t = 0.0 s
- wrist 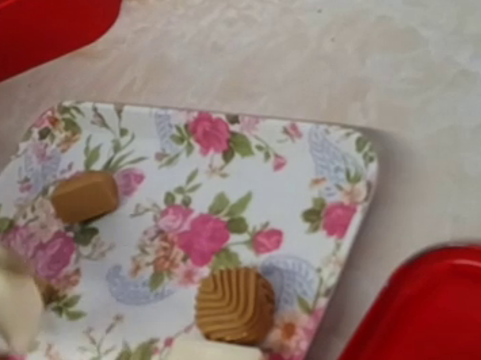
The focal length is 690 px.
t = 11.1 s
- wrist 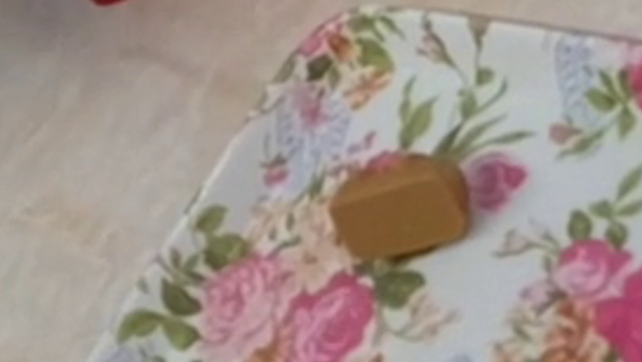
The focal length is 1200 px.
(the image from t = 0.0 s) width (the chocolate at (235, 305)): 0.028m
